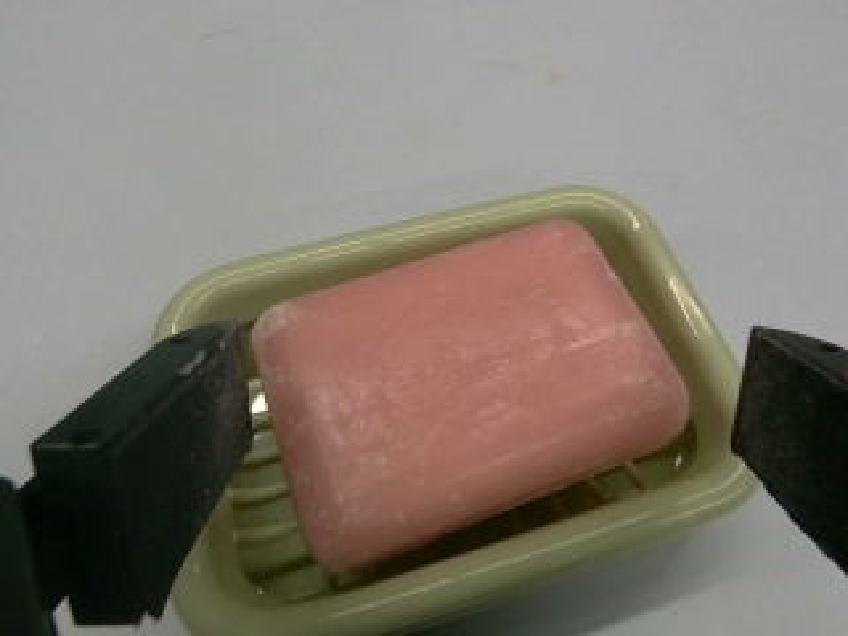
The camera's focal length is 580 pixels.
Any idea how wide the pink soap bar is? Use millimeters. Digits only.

51

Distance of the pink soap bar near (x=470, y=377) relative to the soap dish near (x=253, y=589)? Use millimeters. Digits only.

60

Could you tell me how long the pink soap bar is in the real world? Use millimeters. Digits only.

74

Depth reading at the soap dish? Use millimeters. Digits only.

113

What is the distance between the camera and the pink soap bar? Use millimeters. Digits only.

108

